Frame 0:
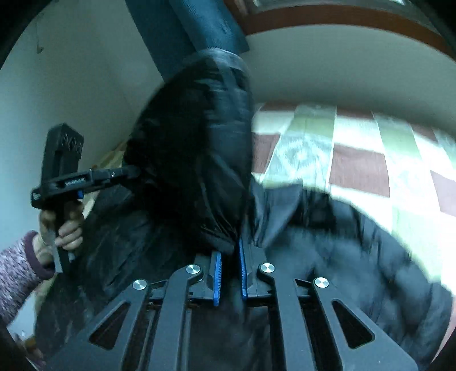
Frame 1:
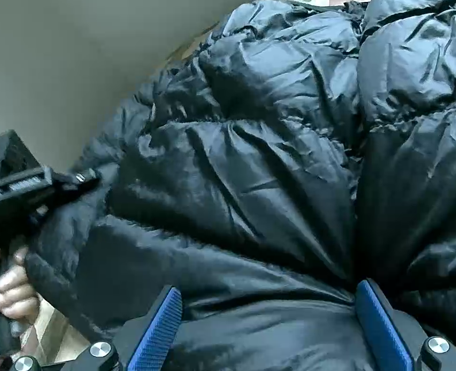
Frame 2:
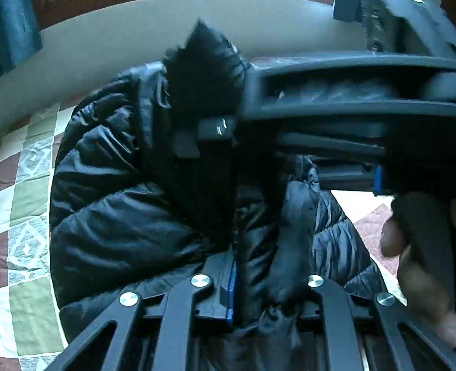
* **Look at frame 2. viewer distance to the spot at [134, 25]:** 525 mm
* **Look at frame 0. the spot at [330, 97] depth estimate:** 376 mm
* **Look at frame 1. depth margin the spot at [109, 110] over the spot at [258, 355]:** 885 mm
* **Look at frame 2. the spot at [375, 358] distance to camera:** 42 mm
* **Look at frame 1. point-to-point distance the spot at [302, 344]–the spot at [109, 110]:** 1044 mm
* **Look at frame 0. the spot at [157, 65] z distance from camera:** 432 mm
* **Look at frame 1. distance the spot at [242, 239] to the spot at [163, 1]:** 866 mm
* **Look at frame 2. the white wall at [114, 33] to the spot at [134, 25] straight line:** 64 mm
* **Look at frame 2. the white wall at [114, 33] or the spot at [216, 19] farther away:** the spot at [216, 19]
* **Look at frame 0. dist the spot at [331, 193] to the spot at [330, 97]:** 338 mm
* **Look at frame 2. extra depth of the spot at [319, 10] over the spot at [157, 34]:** 172 mm
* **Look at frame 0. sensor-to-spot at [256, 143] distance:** 352 mm
